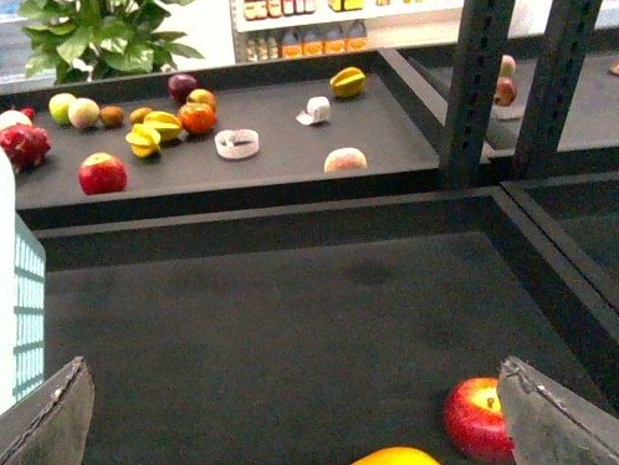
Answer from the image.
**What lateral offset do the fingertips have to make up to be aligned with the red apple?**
Right: 0.212 metres.

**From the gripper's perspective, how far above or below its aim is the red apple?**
Down: 0.292 metres.

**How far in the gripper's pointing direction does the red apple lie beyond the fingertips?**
Around 0.249 metres.

